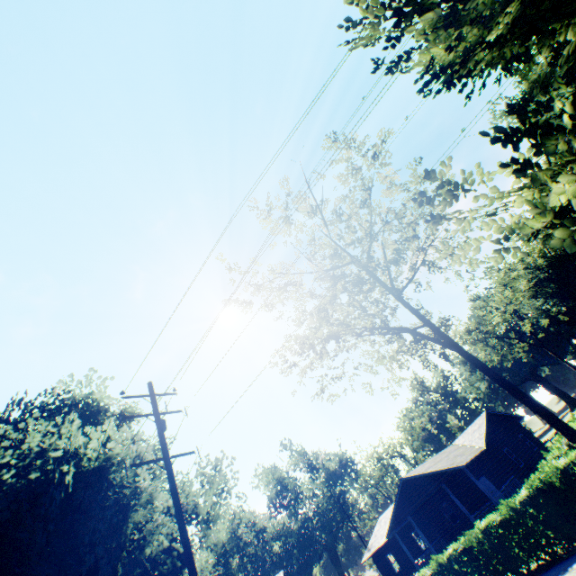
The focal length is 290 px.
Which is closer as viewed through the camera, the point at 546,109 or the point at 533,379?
the point at 546,109

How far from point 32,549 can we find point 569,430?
2652 centimetres

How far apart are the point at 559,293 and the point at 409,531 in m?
36.3

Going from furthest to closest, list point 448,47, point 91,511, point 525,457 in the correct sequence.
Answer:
point 525,457 → point 91,511 → point 448,47

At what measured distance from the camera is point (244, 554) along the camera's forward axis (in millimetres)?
68812

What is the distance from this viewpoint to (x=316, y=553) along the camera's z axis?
69.0 meters

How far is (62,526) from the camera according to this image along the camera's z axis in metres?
15.9

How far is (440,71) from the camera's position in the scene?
4.79 feet

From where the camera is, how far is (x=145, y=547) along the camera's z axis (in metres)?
16.2

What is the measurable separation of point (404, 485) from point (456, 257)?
3043cm

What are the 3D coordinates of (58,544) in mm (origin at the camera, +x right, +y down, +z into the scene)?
(-11489, 12888, 14445)

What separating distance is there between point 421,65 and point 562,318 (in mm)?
58739

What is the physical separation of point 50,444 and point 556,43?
83.4ft

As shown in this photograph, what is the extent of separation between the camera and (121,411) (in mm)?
26828

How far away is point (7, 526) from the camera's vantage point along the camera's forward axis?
572 inches

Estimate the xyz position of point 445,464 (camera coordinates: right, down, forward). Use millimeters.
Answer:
(12883, 14507, 23625)

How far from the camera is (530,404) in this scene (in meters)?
15.2

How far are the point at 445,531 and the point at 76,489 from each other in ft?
103

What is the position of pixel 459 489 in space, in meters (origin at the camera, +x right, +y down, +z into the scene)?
(15.88, 18.63, 26.67)

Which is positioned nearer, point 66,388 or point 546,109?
point 546,109

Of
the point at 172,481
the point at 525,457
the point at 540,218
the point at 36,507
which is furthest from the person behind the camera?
the point at 525,457

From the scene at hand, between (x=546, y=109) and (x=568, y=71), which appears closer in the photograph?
(x=546, y=109)

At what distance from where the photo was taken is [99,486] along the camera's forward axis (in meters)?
15.5
